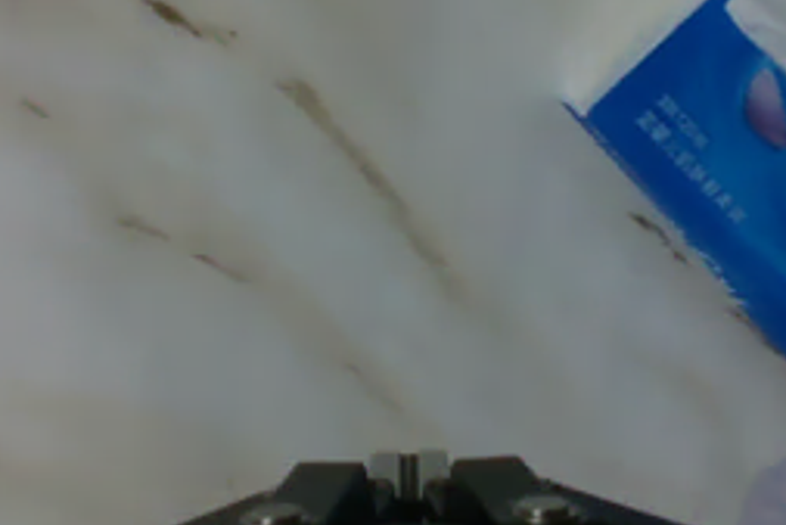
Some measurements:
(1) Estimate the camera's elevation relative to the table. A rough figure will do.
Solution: 41cm
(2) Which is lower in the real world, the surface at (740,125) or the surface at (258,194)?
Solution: The surface at (258,194)
